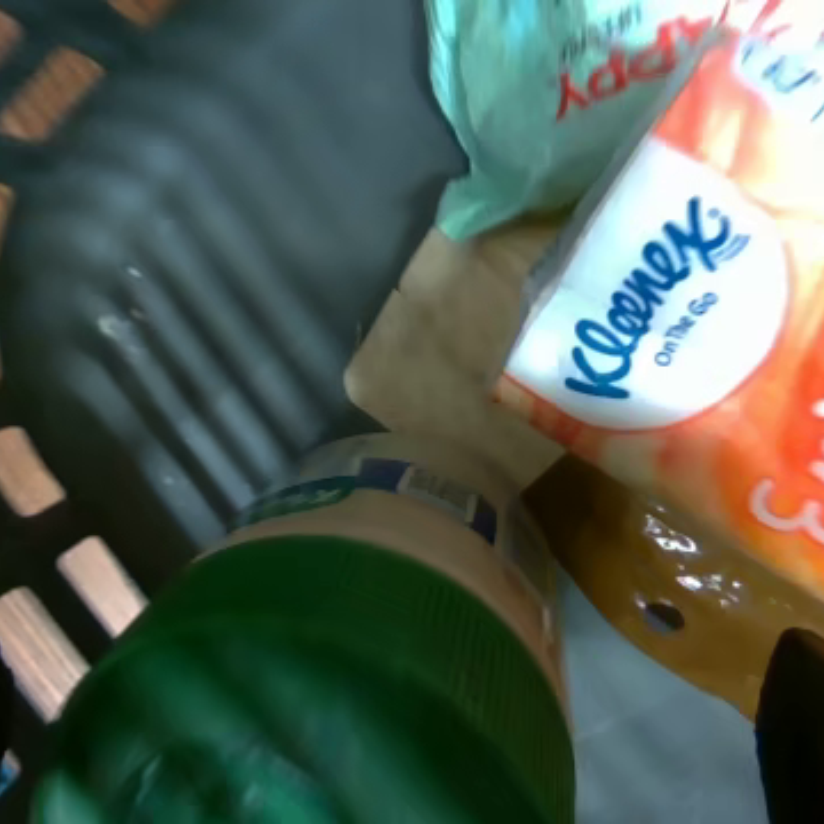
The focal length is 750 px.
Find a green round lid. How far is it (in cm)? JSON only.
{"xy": [314, 694], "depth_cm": 7.8}
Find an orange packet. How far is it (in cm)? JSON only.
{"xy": [790, 353], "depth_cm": 8.6}
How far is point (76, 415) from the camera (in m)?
0.169
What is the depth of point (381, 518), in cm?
10.5
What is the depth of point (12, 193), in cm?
14.6
